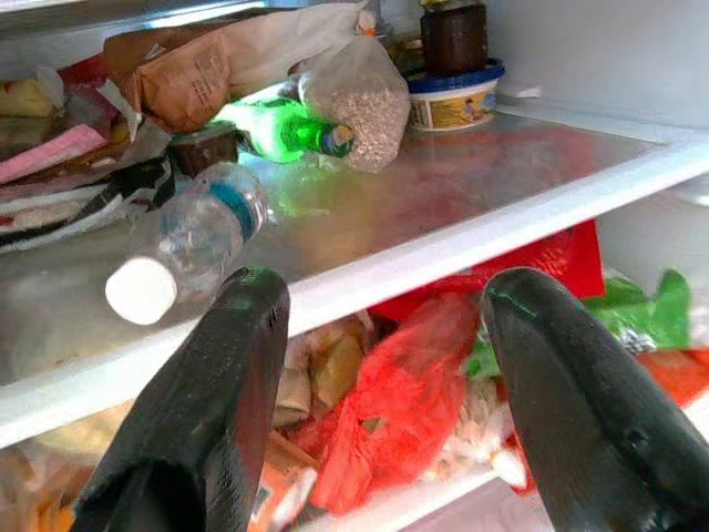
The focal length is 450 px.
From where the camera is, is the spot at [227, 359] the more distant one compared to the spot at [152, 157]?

no

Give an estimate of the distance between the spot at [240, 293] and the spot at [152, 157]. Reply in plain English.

I get 35.1 cm.

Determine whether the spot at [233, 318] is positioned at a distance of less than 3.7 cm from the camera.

no

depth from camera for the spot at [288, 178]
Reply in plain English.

Depth: 43.0 cm.

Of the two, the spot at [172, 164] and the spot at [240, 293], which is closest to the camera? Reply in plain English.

The spot at [240, 293] is in front.

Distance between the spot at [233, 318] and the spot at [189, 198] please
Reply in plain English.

Around 20.1 cm.

